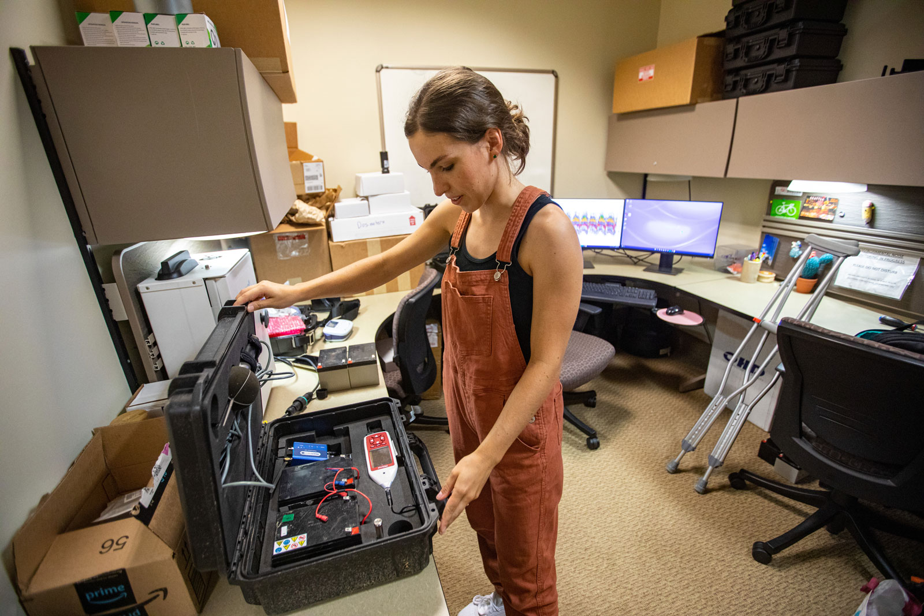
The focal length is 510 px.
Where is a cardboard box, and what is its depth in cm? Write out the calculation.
Position in the image: (670, 75)
Edges: (613, 93), (721, 60)
Span in the image = √((721 − 613)² + (93 − 60)²) = 113 px
Real span ≈ 53.4 cm
Distance = focal length × real span / span in the image = 510 × 53.4 / 113 = 241.0 cm
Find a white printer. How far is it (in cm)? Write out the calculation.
Position in the image: (195, 302)
Edges: (160, 354), (241, 249)
Span in the image = √((241 − 160)² + (354 − 249)²) = 133 px
Real span ≈ 35.2 cm
Distance = focal length × real span / span in the image = 510 × 35.2 / 133 = 135.0 cm
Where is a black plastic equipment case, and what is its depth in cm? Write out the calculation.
Position in the image: (781, 77)
Edges: (725, 86), (842, 66)
Span in the image = √((842 − 725)² + (86 − 66)²) = 119 px
Real span ≈ 47.5 cm
Distance = focal length × real span / span in the image = 510 × 47.5 / 119 = 203.6 cm
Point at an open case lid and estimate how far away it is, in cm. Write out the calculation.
Position in the image: (211, 437)
Edges: (207, 570), (229, 302)
Span in the image = √((229 − 207)² + (570 − 302)²) = 269 px
Real span ≈ 43.8 cm
Distance = focal length × real span / span in the image = 510 × 43.8 / 269 = 83.0 cm
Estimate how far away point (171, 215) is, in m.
1.24
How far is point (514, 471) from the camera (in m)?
1.15
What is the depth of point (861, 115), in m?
1.77
